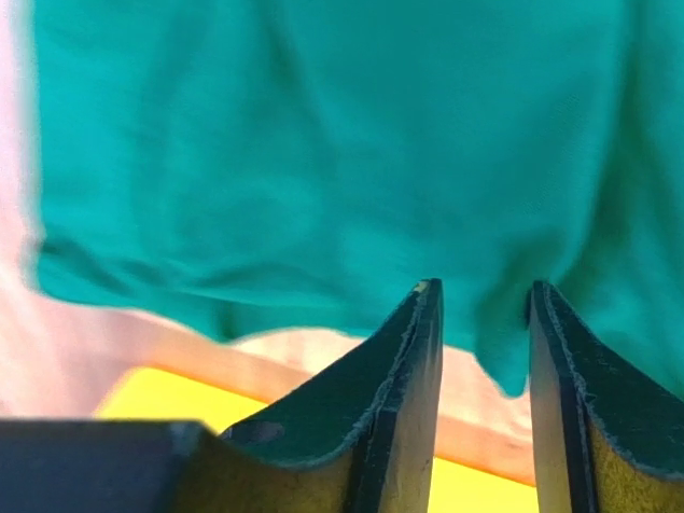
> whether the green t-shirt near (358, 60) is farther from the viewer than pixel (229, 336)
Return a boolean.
false
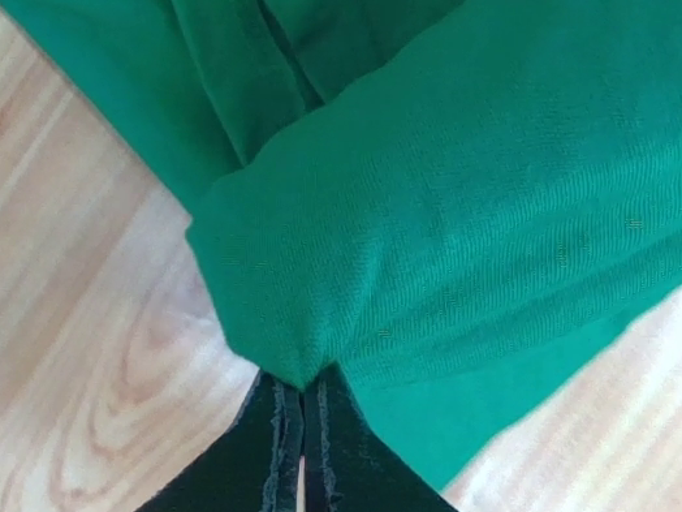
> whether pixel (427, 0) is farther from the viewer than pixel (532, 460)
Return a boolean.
false
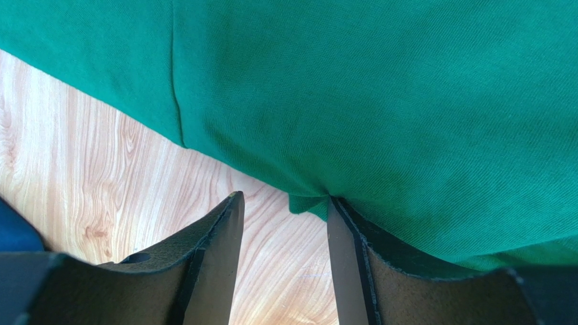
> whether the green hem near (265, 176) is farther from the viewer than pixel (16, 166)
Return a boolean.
false
